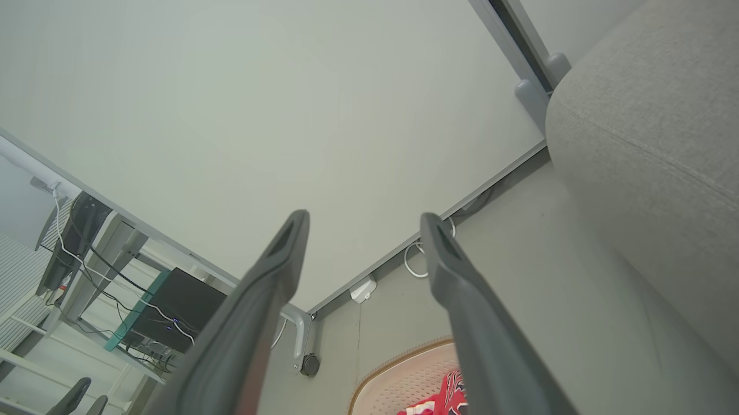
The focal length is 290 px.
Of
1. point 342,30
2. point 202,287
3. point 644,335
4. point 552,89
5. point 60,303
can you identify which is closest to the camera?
point 644,335

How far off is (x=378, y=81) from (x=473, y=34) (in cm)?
21.0

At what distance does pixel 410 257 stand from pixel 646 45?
73.6 cm

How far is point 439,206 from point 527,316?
338 millimetres

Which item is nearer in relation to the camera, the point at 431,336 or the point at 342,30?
the point at 342,30

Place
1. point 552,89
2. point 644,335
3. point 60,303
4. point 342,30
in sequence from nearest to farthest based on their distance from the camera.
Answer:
point 644,335 < point 342,30 < point 552,89 < point 60,303

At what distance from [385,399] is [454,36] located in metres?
0.732

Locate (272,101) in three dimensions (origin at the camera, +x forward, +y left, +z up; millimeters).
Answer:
(620, 210, 231)

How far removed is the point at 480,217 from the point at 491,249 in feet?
0.400

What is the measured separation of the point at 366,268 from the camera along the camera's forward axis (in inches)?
35.17

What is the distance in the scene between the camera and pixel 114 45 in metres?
0.553

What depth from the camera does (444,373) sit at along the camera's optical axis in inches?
19.84

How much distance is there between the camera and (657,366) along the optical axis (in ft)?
1.191

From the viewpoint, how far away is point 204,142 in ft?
2.185

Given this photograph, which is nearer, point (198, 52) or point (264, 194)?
point (198, 52)

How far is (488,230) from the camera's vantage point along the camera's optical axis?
2.434ft

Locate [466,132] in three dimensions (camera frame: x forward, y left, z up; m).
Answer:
(0.665, -0.233, 0.174)

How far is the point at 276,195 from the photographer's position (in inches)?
29.40

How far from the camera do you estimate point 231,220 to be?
0.787 m

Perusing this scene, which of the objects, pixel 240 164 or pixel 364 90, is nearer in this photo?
pixel 364 90

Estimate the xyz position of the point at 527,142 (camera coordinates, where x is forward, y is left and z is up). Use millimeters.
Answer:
(682, -391, 155)

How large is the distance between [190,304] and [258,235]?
1.324m

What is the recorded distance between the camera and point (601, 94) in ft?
0.913
